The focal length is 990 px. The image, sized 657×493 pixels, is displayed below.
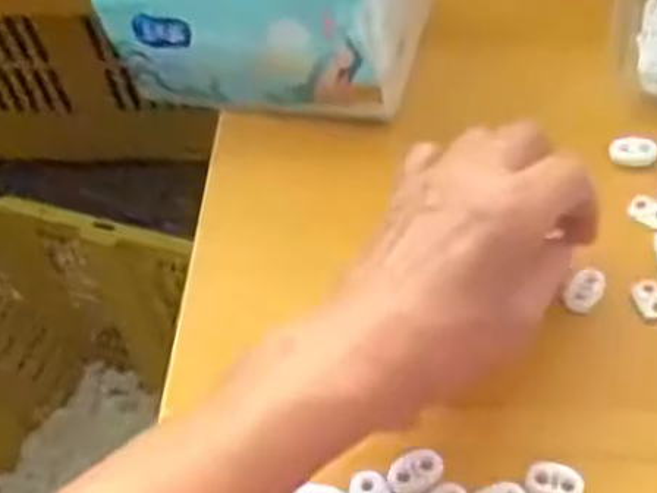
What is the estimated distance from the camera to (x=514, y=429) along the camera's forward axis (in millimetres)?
421

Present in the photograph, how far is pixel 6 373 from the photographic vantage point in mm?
901

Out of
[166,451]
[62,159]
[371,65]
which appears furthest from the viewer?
[62,159]

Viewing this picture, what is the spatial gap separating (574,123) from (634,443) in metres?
0.203

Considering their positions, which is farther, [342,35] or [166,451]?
[342,35]

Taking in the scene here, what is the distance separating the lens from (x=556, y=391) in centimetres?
42.1

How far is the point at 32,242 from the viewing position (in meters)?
0.890

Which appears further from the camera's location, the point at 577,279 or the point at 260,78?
the point at 260,78

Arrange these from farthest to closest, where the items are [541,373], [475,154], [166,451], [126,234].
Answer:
[126,234] > [541,373] > [475,154] > [166,451]

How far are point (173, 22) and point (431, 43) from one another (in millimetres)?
155

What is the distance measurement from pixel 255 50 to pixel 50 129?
71.1cm

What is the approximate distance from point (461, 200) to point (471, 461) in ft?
0.410

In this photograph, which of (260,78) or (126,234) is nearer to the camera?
(260,78)

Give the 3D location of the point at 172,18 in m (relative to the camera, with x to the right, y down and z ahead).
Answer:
(-0.074, -0.109, 0.483)

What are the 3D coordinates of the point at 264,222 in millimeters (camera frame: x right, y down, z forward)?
(-32, -12, 512)

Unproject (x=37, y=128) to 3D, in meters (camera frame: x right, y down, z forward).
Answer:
(-0.324, -0.132, 1.138)

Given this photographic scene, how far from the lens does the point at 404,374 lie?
340mm

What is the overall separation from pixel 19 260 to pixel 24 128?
0.298 metres

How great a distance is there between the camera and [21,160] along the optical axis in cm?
114.9

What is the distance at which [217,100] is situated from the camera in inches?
20.23

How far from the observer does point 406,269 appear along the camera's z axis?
0.348 metres

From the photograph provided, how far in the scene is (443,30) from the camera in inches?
22.16

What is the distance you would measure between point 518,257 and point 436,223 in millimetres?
32
